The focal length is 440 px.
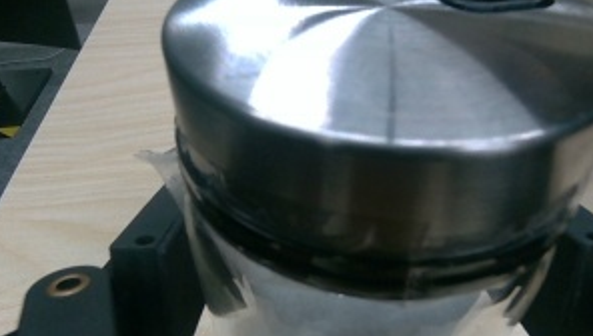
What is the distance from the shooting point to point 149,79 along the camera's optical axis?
27.7cm

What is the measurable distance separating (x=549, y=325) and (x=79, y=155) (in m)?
0.218

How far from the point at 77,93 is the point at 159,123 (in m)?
0.064

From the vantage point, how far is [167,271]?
7.1 cm

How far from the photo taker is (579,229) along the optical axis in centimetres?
7.3

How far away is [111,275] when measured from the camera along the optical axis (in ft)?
0.233

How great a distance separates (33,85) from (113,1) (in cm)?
118.4

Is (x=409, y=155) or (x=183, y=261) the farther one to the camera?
(x=183, y=261)

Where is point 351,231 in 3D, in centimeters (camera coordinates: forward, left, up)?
(4.9, -0.6, -0.7)

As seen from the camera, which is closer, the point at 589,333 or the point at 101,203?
the point at 589,333

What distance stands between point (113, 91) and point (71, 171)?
0.228 feet

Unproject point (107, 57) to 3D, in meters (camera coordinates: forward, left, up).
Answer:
(0.298, 0.128, 0.075)

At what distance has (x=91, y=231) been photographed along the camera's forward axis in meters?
0.190

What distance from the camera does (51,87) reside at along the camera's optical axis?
1.361 metres

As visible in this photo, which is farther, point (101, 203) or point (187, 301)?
point (101, 203)

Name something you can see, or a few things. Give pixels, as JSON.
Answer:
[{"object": "brushed steel lid", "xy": [391, 121]}]

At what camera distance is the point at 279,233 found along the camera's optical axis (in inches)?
2.08

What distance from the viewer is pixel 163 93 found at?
0.871 ft
